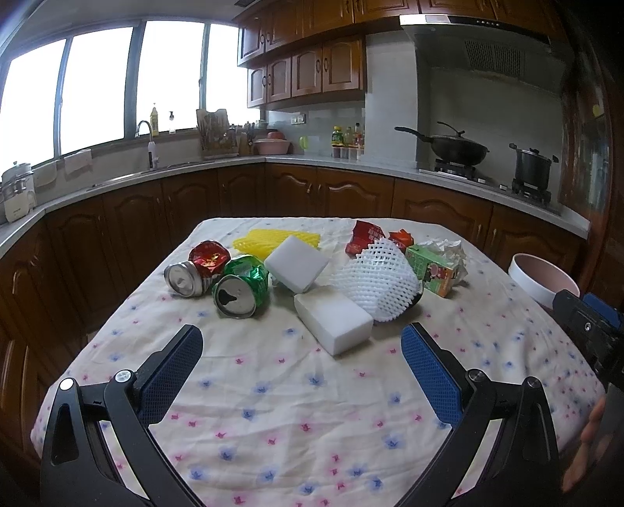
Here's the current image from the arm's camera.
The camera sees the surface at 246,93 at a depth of 1.860 m.
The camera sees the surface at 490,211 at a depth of 0.703 m.
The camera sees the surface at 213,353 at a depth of 0.217 m.
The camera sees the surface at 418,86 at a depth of 0.947 m.
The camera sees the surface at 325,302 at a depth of 0.251 m.
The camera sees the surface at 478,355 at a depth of 0.197 m.
